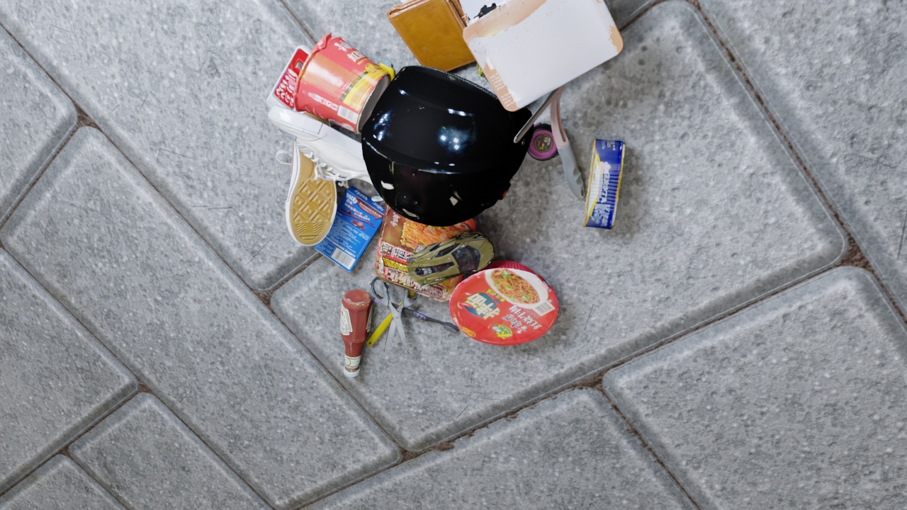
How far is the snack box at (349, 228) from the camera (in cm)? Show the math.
Edges: (369, 197), (330, 259)
Actual size: about 13.8 cm
Apparent size = sqrt((369 - 330)^2 + (259 - 197)^2) = 73 px
Focal length: about 650 px
Distance from the camera = focal length * actual size / apparent size = 650 * 13.8 / 73 = 122.9 cm
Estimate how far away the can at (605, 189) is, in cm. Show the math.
Edges: (610, 140), (598, 228)
Actual size: about 14.0 cm
Apparent size = sqrt((610 - 598)^2 + (228 - 140)^2) = 89 px
Distance from the camera = focal length * actual size / apparent size = 650 * 14.0 / 89 = 102.2 cm
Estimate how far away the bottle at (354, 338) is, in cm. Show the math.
Edges: (357, 288), (351, 377)
Actual size: about 18.2 cm
Apparent size = sqrt((357 - 351)^2 + (377 - 288)^2) = 89 px
Distance from the camera = focal length * actual size / apparent size = 650 * 18.2 / 89 = 132.9 cm
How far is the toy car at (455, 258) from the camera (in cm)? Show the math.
Edges: (408, 273), (492, 245)
Actual size: about 15.0 cm
Apparent size = sqrt((492 - 408)^2 + (273 - 245)^2) = 89 px
Distance from the camera = focal length * actual size / apparent size = 650 * 15.0 / 89 = 109.6 cm
